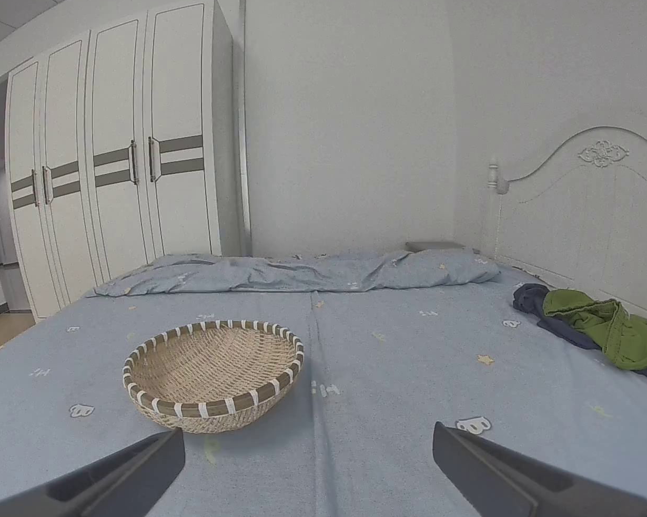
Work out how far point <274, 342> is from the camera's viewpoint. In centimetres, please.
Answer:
46.3 centimetres
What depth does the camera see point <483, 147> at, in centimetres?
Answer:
155.9 centimetres
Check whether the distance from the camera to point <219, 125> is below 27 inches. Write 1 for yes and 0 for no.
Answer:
0
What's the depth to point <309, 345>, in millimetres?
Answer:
532 millimetres
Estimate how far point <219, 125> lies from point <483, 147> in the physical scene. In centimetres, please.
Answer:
159.2 centimetres
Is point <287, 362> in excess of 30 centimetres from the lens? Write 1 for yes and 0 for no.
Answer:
1
